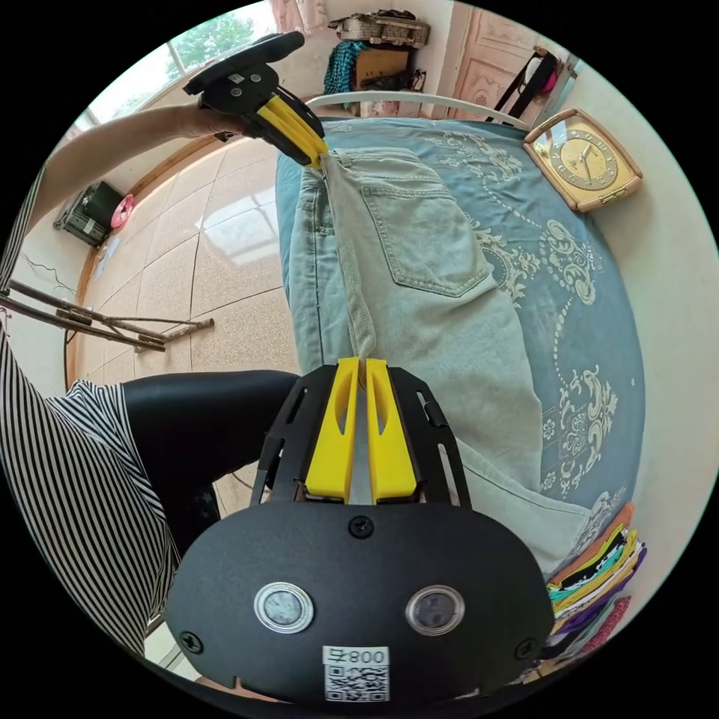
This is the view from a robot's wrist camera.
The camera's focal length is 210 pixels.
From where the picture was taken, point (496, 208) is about 0.304 m away.
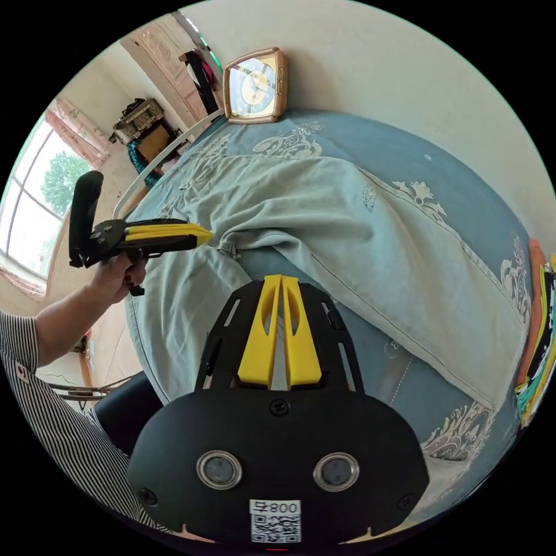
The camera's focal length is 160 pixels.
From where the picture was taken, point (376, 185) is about 0.240 m away.
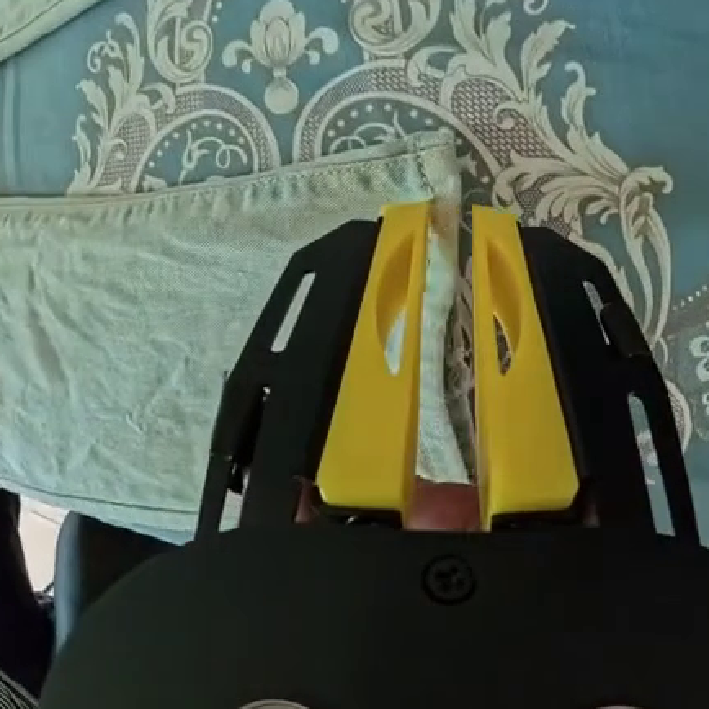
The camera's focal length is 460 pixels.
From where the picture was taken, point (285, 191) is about 0.198 m away.
